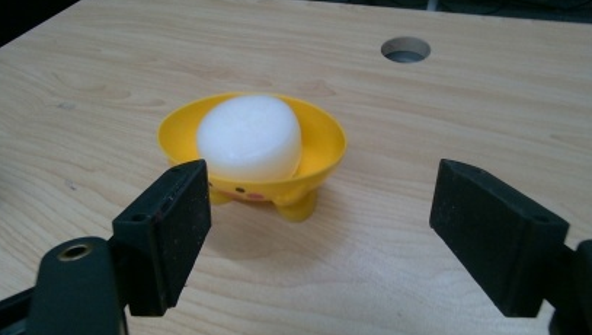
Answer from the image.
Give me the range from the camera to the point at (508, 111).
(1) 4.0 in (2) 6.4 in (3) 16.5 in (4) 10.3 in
(4)
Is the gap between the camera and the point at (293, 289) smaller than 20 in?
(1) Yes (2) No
(1)
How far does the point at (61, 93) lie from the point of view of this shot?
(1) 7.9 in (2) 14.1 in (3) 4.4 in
(2)
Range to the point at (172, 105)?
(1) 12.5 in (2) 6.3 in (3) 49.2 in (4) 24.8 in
(1)
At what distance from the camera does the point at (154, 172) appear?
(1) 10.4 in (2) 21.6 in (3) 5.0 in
(1)
